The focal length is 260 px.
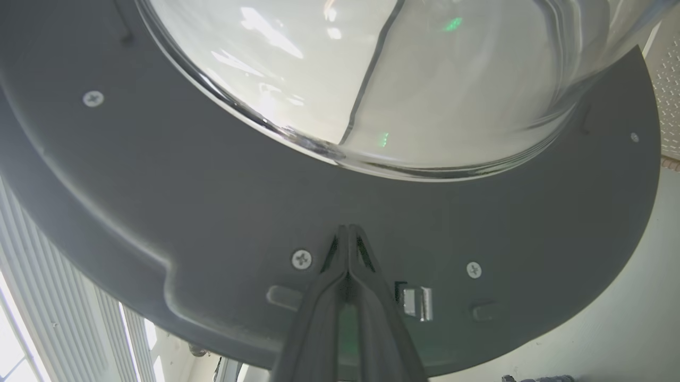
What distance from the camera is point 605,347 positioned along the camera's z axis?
0.342m

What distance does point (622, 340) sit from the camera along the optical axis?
328mm

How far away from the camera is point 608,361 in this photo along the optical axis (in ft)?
1.089

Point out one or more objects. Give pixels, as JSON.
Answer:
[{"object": "latch", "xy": [417, 303]}]
